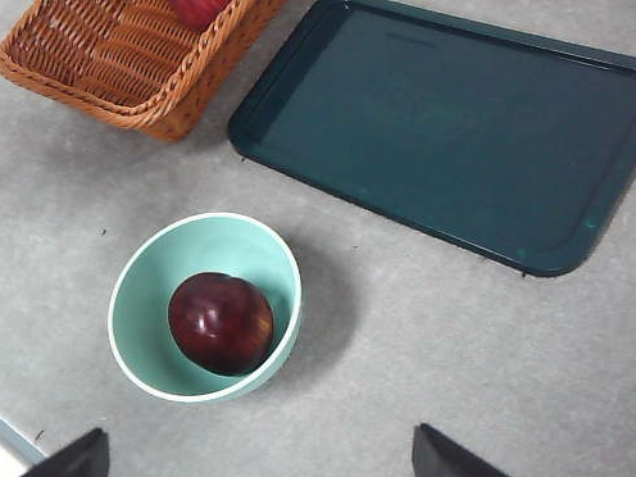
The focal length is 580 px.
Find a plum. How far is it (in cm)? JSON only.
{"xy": [221, 322], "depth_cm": 32.7}
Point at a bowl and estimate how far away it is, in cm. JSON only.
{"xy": [145, 309], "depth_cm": 36.7}
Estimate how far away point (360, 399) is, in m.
0.344
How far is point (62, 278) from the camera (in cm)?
44.8
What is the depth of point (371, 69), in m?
0.435
